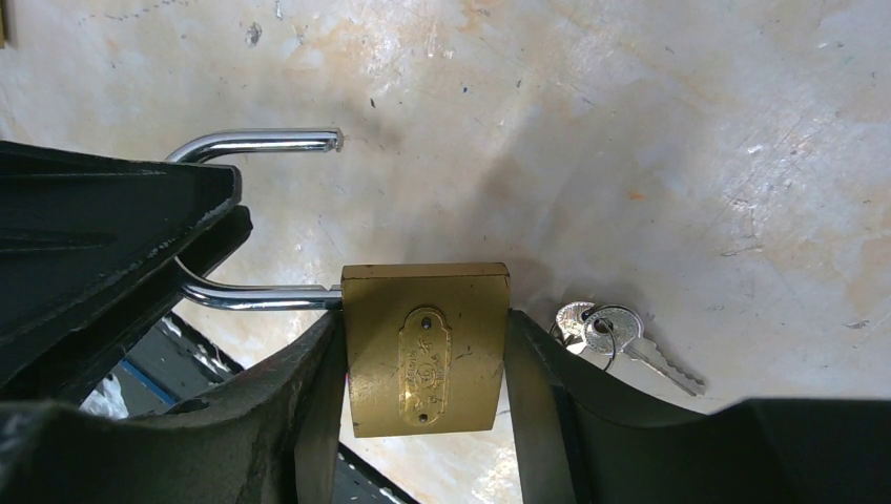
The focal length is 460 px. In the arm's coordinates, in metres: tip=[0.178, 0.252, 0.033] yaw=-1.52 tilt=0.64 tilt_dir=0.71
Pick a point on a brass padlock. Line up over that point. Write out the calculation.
Brass padlock: pixel (426, 362)
Where the gripper would land: (433, 317)
Offset right in the picture ≈ 0.002 m
Offset up in the picture ≈ -0.010 m
Picture right, in the arm's axes = (cos(yaw), sin(yaw)) = (cos(-1.52), sin(-1.52)) = (0.051, -0.999)
Picture up, in the arm's axes = (-sin(yaw), cos(yaw)) = (0.999, 0.051)
Move = offset right * picture right + offset up * picture up = 0.002 * (0.051, -0.999) + (-0.010) * (0.999, 0.051) = (-0.010, -0.003) m
New position = tip + move = (0.178, 0.252) + (-0.010, -0.003) = (0.168, 0.249) m
Distance to move = sqrt((-0.010)^2 + (-0.003)^2) = 0.010 m
Lined up to begin with (within 0.02 m)? 0.010 < 0.02, so yes
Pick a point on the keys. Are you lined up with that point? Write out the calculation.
Keys: pixel (609, 333)
Where the gripper would land: (433, 317)
Offset right in the picture ≈ 0.054 m
Offset up in the picture ≈ -0.004 m
Picture right, in the arm's axes = (cos(yaw), sin(yaw)) = (cos(-1.52), sin(-1.52)) = (0.051, -0.999)
Picture up, in the arm's axes = (-sin(yaw), cos(yaw)) = (0.999, 0.051)
Move = offset right * picture right + offset up * picture up = 0.054 * (0.051, -0.999) + (-0.004) * (0.999, 0.051) = (-0.001, -0.054) m
New position = tip + move = (0.178, 0.252) + (-0.001, -0.054) = (0.177, 0.198) m
Distance to move = sqrt((-0.001)^2 + (-0.054)^2) = 0.054 m
Lined up (within 0.02 m)? 0.054 >= 0.02, so no
